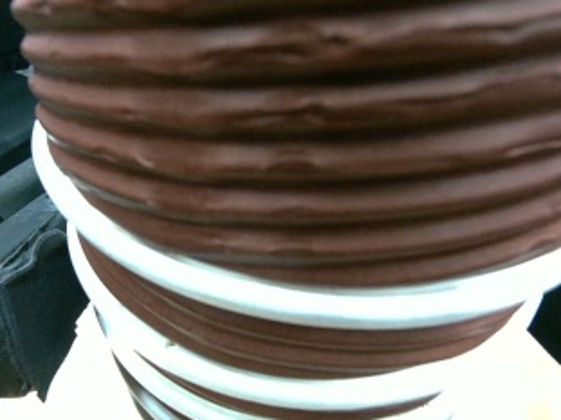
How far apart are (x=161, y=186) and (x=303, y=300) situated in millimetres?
20

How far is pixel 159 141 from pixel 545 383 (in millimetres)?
396

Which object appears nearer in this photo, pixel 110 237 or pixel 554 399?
pixel 110 237

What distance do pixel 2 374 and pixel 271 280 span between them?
5.6cm

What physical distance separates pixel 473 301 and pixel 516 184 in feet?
0.04

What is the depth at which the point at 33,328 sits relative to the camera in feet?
0.22

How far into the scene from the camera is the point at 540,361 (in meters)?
0.34

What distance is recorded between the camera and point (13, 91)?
1036 millimetres

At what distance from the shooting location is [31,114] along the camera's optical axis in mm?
965

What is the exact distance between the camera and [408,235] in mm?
41

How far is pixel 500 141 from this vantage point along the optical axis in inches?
1.55

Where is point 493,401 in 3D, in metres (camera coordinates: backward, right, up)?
(-0.313, 0.167, -0.150)

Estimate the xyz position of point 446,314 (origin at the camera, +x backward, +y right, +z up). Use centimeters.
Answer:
(-4.3, 1.8, -1.1)

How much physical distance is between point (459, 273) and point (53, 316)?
6.9 centimetres

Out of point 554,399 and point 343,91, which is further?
point 554,399

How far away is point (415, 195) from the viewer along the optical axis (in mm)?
40

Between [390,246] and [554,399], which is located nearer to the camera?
[390,246]

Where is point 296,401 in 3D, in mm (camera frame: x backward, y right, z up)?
(-51, 2, -25)

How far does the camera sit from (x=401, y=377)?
51 millimetres

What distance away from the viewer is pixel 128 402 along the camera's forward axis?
287 millimetres

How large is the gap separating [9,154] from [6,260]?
1.04 meters
